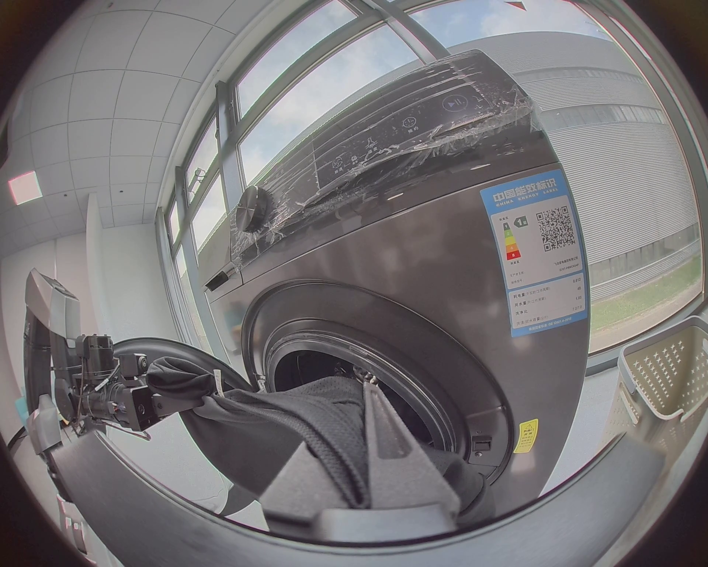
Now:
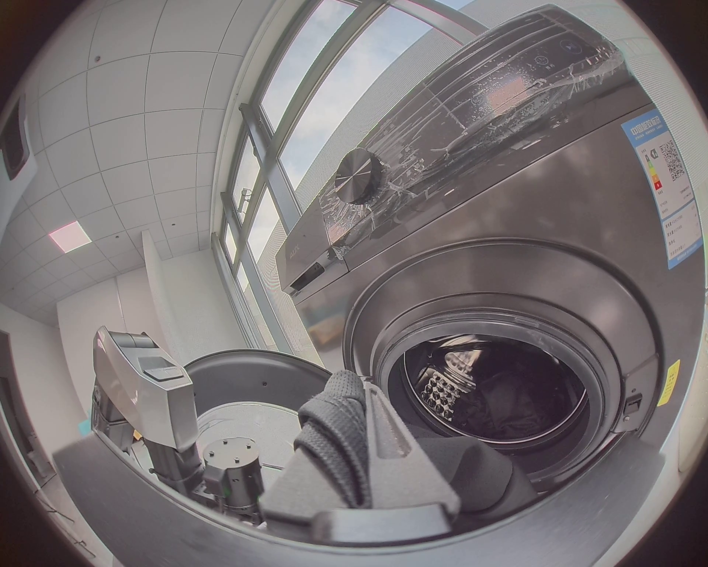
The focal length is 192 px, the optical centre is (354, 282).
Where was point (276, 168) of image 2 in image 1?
[233, 155]
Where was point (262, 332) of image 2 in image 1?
[194, 321]
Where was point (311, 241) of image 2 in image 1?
[221, 252]
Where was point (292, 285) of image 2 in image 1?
[207, 284]
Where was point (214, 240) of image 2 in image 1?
[159, 216]
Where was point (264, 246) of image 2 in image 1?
[209, 232]
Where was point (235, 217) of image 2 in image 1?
[184, 196]
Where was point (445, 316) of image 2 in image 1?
[304, 334]
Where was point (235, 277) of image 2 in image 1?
[174, 259]
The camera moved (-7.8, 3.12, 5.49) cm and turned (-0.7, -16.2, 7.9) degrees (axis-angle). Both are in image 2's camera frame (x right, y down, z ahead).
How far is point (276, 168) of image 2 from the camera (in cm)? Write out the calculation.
In image 1: (233, 155)
Lens distortion: too large to triangulate
Depth by eye ~ 136.3 cm
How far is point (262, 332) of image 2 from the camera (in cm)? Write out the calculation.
In image 1: (194, 321)
Lens distortion: too large to triangulate
Depth by eye ~ 289.0 cm
